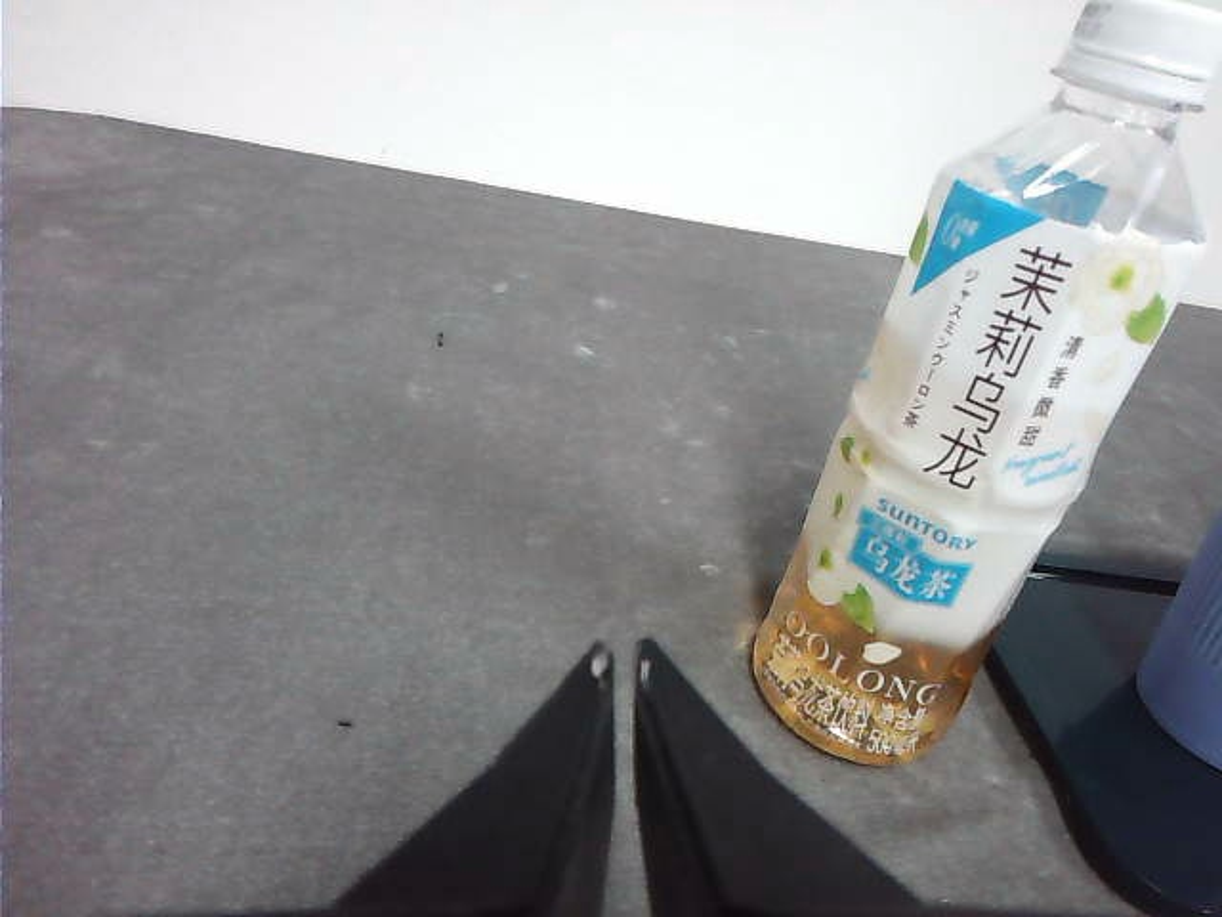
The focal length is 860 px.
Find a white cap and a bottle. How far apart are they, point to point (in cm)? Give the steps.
White cap: pixel (1148, 48), depth ~ 17.4 cm
Bottle: pixel (1058, 239), depth ~ 18.3 cm
Gap across the image ~ 3.9 cm
Depth gap = 18.3 - 17.4 = 0.9 cm
Total distance = sqrt(gap across the image**2 + depth gap**2) = sqrt(3.9**2 + 0.9**2) = 4.0 cm
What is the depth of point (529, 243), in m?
0.597
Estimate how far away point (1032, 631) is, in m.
0.340
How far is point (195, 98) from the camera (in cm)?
64.3
